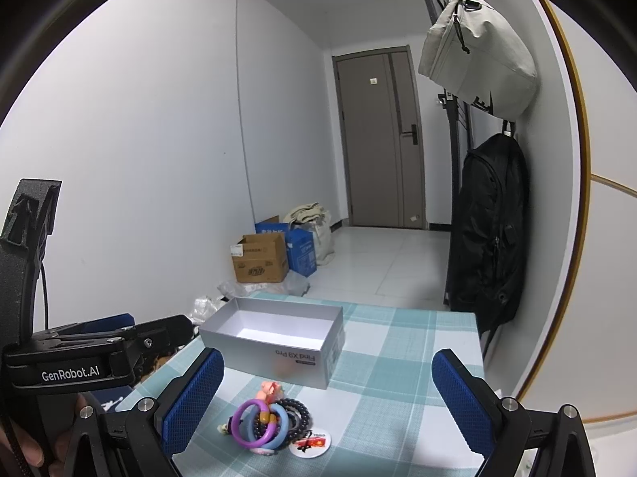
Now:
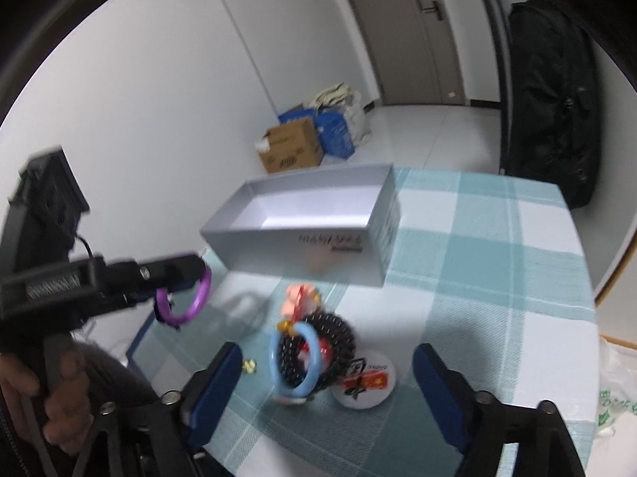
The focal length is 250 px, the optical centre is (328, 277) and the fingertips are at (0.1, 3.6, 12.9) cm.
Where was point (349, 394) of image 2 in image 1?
[300, 449]
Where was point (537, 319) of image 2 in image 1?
[433, 410]
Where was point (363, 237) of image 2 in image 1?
[316, 357]
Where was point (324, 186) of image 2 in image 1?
[291, 314]
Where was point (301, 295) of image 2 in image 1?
[273, 388]
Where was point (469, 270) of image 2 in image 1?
[387, 381]
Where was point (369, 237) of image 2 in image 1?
[320, 357]
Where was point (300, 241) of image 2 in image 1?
[274, 353]
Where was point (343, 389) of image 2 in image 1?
[296, 447]
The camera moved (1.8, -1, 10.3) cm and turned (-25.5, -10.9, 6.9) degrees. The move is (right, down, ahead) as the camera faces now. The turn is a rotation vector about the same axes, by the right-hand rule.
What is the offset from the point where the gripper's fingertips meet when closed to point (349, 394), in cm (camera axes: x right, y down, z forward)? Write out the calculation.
Match in image 1: (300, 449)
Lens distortion: too large to triangulate
Depth by eye: about 14.2 cm
Right of the camera: about 1.3 cm
Down from the camera: about 7.2 cm
Offset = (right, down, depth) - fingertips = (1.3, 7.2, 14.2) - (0.1, 3.6, 12.9) = (1.2, 3.6, 1.3) cm
Between the fingers? no
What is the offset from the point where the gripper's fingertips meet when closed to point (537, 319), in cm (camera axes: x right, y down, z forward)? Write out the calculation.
Match in image 1: (433, 410)
Lens distortion: too large to triangulate
Depth by eye: about 13.1 cm
Right of the camera: about 15.0 cm
Down from the camera: about 3.0 cm
Offset = (right, down, depth) - fingertips = (15.0, 3.0, 13.1) - (0.1, 3.6, 12.9) = (14.9, -0.6, 0.2) cm
Between the fingers? no
